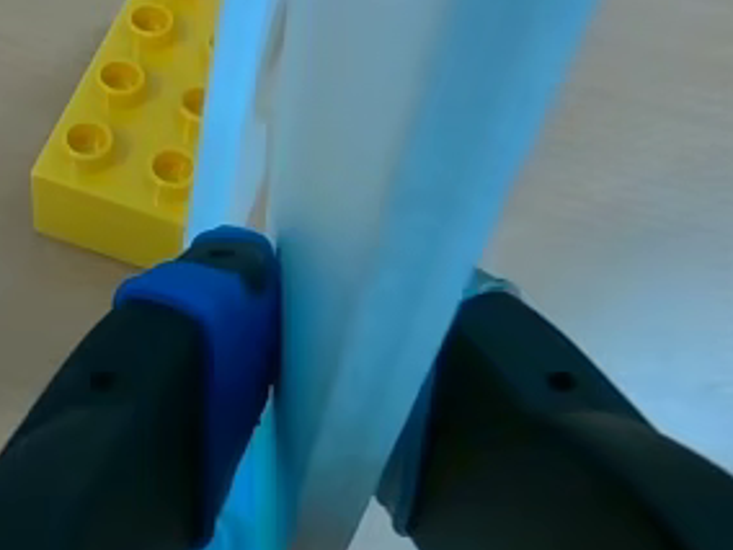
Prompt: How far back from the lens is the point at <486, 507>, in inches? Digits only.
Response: 4.8

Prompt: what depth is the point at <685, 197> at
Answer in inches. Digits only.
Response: 8.9

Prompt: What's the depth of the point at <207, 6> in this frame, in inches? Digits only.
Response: 7.9

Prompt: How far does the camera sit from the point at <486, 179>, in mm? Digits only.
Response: 78

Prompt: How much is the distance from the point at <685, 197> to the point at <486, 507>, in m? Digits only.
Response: 0.125

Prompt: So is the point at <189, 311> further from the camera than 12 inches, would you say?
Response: No.

